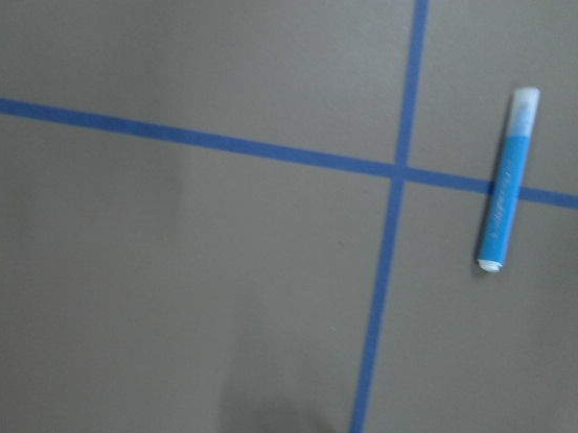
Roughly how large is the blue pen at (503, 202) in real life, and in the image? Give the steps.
True size ≈ 13.4 cm
Endpoints: (488, 271), (529, 88)
Size in pixels = √((529 - 488)² + (271 - 88)²) = 188 px
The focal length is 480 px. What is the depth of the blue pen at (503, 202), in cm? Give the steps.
Distance = focal length × true size / size in pixels = 480 × 13.4 / 188 = 34.2 cm
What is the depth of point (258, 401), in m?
0.334
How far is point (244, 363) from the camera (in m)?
0.333
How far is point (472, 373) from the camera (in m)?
0.350
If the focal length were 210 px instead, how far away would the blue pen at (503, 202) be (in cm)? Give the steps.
Distance = focal length × true size / size in pixels = 210 × 13.4 / 188 = 15.0 cm
